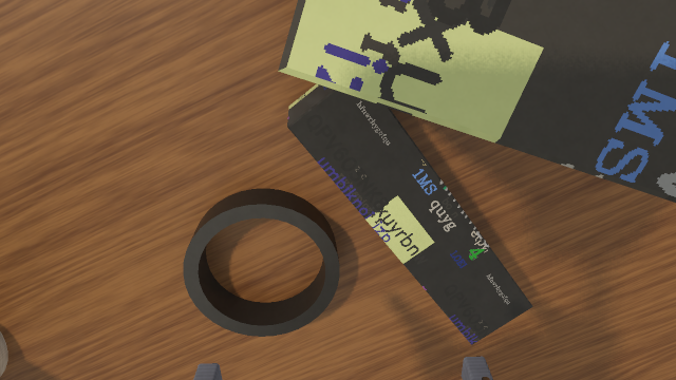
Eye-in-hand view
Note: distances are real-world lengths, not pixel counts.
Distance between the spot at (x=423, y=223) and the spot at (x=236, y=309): 14cm
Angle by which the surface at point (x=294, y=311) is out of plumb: 1 deg
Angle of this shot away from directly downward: 23 deg
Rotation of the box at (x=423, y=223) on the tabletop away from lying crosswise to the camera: 53 deg
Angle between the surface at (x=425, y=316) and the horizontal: 0 deg
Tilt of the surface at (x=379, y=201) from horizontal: 0 deg
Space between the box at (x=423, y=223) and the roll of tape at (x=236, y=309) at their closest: 3cm
